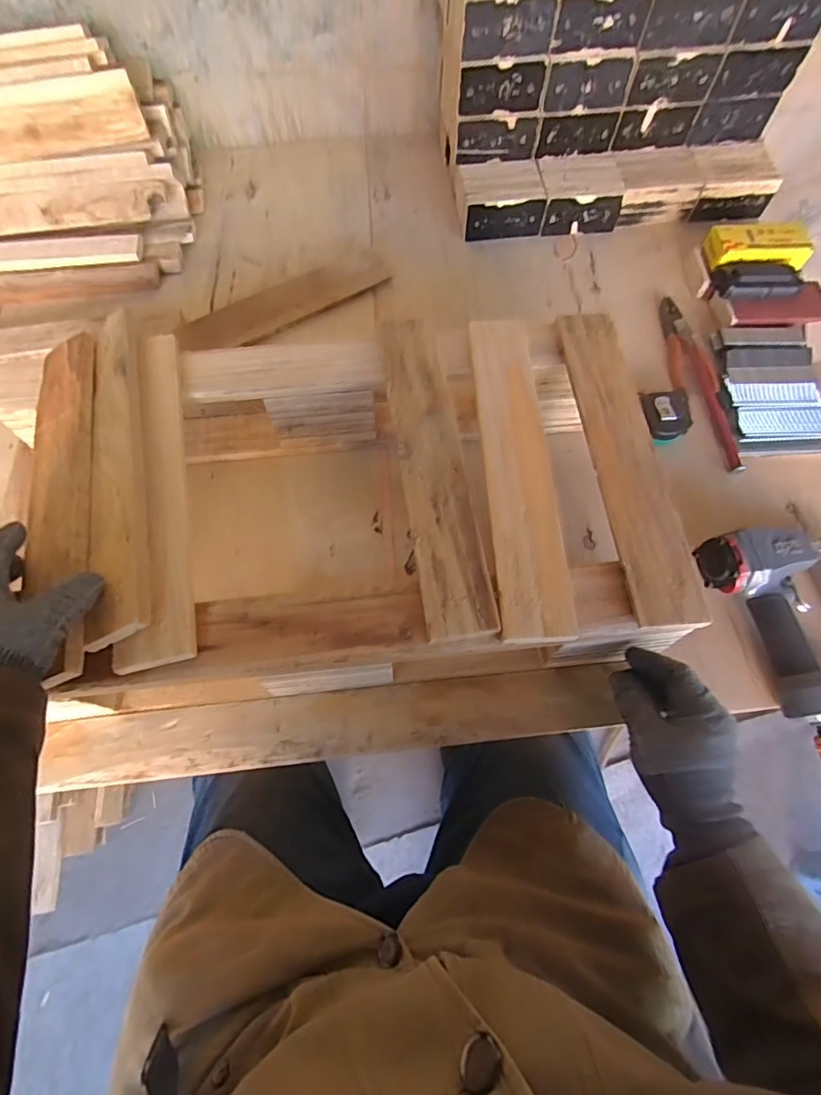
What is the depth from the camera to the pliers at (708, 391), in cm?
67.6
